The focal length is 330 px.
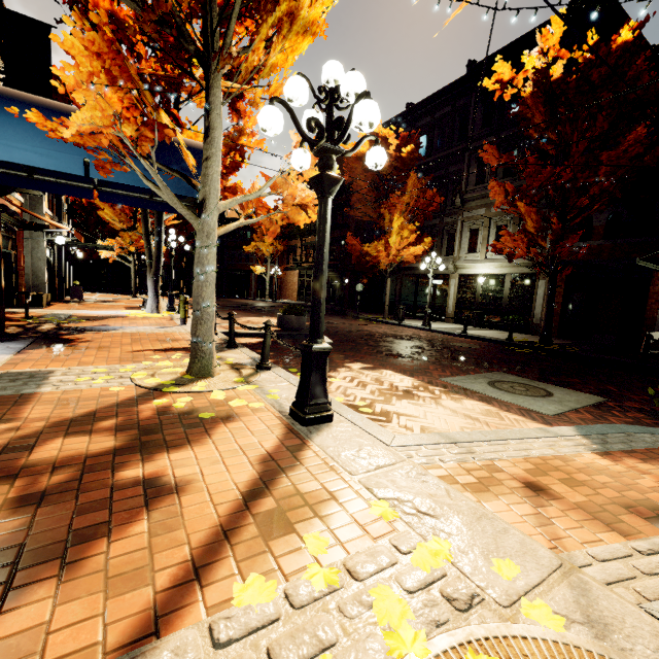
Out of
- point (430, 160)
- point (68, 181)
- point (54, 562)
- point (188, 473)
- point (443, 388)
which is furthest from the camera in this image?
point (430, 160)

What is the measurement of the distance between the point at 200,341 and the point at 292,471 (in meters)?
2.97

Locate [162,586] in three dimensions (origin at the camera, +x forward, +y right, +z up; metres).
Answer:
(1.59, -0.81, -1.24)

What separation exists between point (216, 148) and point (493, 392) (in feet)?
19.7

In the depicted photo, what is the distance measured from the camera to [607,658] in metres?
1.37

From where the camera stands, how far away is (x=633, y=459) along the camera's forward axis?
3312 mm

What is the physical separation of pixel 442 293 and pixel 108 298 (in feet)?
70.5

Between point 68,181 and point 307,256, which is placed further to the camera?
point 307,256

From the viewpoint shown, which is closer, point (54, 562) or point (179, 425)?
point (54, 562)

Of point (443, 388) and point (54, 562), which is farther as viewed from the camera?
point (443, 388)

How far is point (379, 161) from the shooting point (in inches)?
143

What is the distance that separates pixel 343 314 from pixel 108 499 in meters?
21.4

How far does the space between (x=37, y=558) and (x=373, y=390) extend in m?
4.37

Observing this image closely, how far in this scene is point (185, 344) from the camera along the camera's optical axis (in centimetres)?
770

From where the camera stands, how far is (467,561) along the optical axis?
1838mm

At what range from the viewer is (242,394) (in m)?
4.44

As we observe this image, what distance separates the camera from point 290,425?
11.6 ft

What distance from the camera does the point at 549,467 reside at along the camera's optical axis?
9.91 ft

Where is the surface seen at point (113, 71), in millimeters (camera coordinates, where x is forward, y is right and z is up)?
(3410, -2233, 2670)

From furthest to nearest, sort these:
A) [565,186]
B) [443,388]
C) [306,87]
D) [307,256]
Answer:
1. [307,256]
2. [565,186]
3. [443,388]
4. [306,87]

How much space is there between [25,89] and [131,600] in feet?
33.5

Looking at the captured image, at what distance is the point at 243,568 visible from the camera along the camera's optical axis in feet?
5.65

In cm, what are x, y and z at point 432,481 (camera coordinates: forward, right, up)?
(262, 82, -121)
